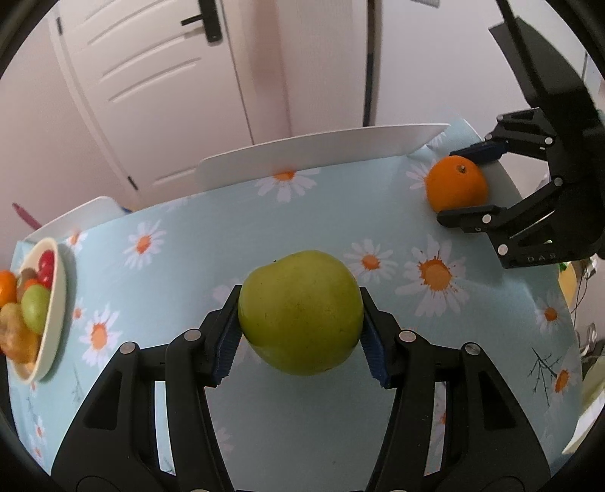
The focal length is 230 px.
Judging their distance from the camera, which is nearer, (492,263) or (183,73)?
(492,263)

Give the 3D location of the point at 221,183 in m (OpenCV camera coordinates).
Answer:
(-0.076, -0.045, 0.207)

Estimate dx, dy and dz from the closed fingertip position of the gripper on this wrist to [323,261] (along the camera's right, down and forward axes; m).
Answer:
(0.009, -0.024, -0.044)

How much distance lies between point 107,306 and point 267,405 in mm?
164

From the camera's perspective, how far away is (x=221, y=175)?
0.662 feet

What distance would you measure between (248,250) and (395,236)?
0.113 meters

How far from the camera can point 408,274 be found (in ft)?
0.493

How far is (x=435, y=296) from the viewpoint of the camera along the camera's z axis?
0.138 metres

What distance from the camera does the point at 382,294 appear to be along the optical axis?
0.473 ft

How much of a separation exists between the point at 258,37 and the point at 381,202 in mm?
922

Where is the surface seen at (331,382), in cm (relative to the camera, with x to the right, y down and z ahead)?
(1.7, 8.8, 11.5)

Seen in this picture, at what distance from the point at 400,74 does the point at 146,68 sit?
101.0 centimetres

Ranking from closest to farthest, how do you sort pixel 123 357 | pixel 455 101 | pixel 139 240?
pixel 123 357 < pixel 139 240 < pixel 455 101

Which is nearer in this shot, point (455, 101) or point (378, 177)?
point (378, 177)

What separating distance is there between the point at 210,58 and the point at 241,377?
1039 mm

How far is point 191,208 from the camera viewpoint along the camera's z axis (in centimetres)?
20.0

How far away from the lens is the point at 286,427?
0.099 metres

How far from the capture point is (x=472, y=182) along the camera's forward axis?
14.2 cm

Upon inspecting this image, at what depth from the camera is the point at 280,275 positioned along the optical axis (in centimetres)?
7.9

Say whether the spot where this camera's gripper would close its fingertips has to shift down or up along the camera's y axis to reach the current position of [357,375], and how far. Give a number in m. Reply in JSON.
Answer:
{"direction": "down", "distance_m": 0.050}

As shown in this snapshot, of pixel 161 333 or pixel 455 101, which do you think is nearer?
pixel 161 333

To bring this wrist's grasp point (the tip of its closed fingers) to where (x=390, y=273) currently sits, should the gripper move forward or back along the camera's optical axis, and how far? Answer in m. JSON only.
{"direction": "forward", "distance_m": 0.022}

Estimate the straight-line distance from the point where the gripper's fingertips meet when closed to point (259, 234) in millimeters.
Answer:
67

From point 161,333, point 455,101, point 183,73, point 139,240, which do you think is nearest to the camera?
point 161,333

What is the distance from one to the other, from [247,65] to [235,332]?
101.9 cm

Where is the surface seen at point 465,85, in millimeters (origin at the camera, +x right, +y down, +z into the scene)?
(239, -213, 224)

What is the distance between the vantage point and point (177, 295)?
0.504 ft
